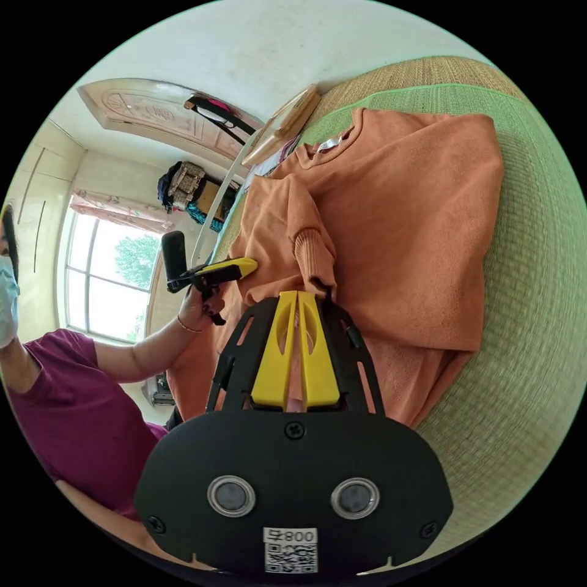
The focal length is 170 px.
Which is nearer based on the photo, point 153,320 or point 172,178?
point 172,178

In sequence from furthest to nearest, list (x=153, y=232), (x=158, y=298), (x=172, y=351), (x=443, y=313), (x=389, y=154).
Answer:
(x=158, y=298)
(x=153, y=232)
(x=172, y=351)
(x=389, y=154)
(x=443, y=313)

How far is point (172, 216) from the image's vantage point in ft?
6.62

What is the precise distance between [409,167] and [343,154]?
0.463 ft

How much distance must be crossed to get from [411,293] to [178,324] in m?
0.39

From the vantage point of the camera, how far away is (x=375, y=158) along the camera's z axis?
15.3 cm

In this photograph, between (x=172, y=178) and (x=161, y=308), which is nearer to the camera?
(x=172, y=178)

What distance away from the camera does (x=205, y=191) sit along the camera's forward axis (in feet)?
5.44

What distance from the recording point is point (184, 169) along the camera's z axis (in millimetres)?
1309

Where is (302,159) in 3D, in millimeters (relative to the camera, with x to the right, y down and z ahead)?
(14, -301, 306)

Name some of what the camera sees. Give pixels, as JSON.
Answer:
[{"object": "ribbed cuff", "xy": [312, 254]}]

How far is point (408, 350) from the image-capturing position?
11.3 cm

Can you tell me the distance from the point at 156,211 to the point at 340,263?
292.8 cm

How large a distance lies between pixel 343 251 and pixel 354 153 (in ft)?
0.57

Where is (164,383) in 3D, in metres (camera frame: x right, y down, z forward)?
(-2.350, 1.526, 2.311)

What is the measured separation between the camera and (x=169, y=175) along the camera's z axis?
1.25 m

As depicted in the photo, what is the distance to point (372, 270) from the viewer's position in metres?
0.14

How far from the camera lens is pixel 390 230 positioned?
0.13 metres
